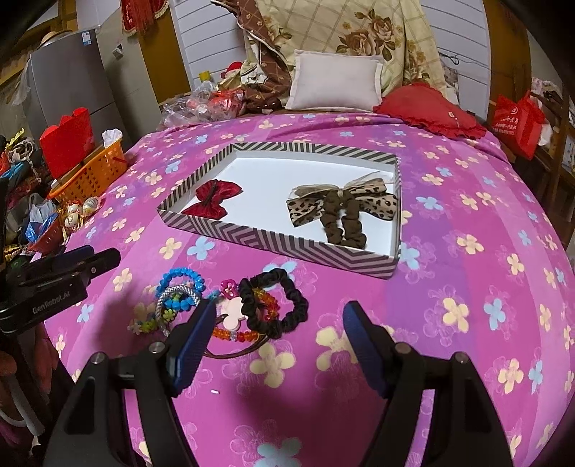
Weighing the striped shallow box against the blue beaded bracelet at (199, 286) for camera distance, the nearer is the striped shallow box.
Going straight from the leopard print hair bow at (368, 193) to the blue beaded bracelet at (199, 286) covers 22.6cm.
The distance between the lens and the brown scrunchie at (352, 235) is 22.5cm.
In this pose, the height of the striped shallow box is 3.0cm.
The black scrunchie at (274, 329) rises 2.5cm from the bed.
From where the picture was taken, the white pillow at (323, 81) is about 72.0cm away.
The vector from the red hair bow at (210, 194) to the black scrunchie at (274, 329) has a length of 23.1cm.
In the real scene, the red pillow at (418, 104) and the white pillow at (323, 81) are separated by 41.6cm, point to point.
